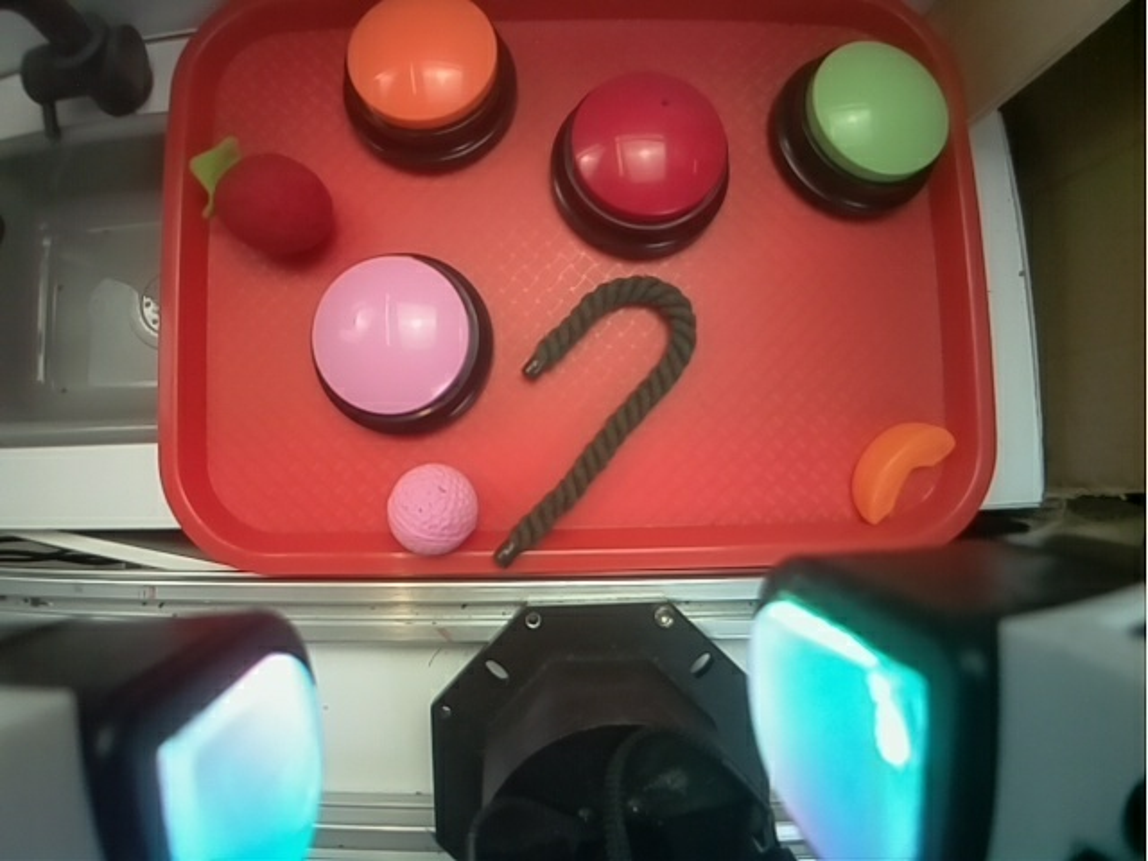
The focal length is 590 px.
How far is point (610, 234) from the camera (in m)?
0.280
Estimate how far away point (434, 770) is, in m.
0.268
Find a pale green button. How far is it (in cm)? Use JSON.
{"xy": [879, 115], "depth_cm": 26.6}
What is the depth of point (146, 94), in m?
0.293
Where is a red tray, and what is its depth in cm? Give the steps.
Pixel: (843, 330)
Edges: (164, 288), (983, 288)
Apparent size = 983 - 164 = 819 px
Actual size ≈ 40.9 cm
Depth = focal length * actual size / apparent size = 590 * 40.9 / 819 = 29.5 cm
